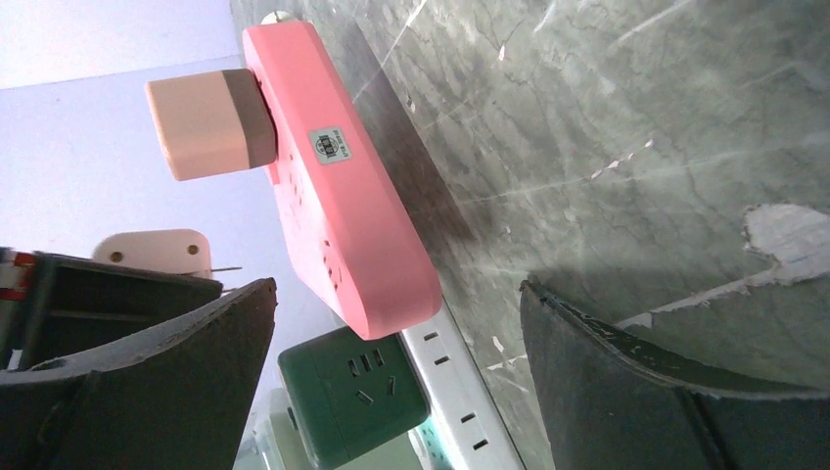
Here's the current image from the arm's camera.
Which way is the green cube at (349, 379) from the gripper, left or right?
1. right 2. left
2
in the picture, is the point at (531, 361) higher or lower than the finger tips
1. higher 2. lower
2
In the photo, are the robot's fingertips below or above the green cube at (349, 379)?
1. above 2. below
1
